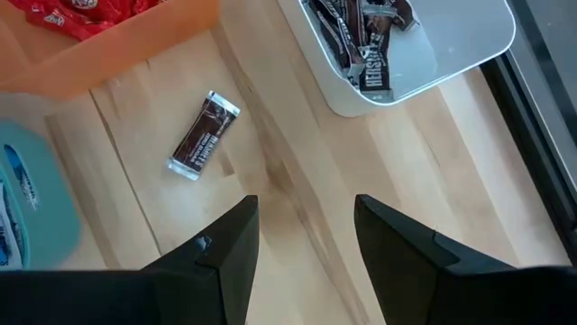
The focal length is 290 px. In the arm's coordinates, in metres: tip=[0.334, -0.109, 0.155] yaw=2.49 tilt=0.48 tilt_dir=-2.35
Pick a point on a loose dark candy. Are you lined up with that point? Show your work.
Loose dark candy: at (205, 135)
Going straight down, the gripper lands at: (287, 201)
Error right in the picture ≈ -0.072 m
Error up in the picture ≈ 0.055 m
Picture right, in the arm's axes = (cos(yaw), sin(yaw)) = (cos(2.49), sin(2.49)) = (-0.795, 0.606)
Picture up, in the arm's axes = (-sin(yaw), cos(yaw)) = (-0.606, -0.795)
Move = error right × picture right + error up × picture up = -0.072 × (-0.795, 0.606) + 0.055 × (-0.606, -0.795) = (0.024, -0.087) m
Target = tip + move = (0.334, -0.109) + (0.024, -0.087) = (0.358, -0.196) m
Distance to move = √(0.024² + (-0.087)²) = 0.090 m
Lined up (within 0.02 m)? 0.090 ≥ 0.02, so no
